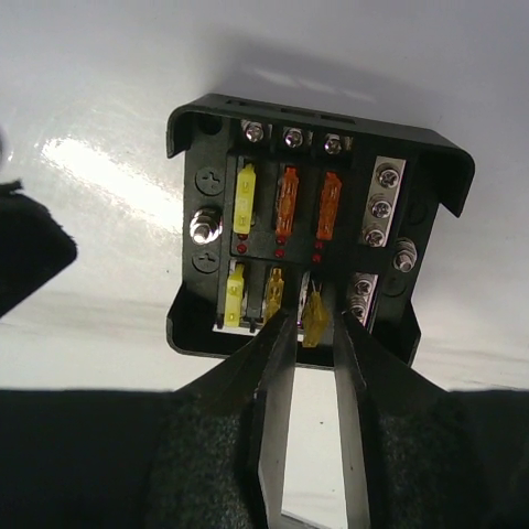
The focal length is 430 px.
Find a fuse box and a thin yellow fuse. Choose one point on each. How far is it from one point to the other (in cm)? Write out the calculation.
Fuse box: pixel (311, 206), depth ≈ 13.3 cm
Thin yellow fuse: pixel (247, 175), depth ≈ 12.5 cm
Difference in the image plane ≈ 2.0 cm
Depth difference = 13.3 − 12.5 = 0.8 cm
Straight-line distance = √(difference in the image plane² + depth difference²) = √(2.0² + 0.8²) = 2.2 cm
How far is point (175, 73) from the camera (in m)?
0.14
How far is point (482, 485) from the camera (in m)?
0.03
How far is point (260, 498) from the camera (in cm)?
7.0
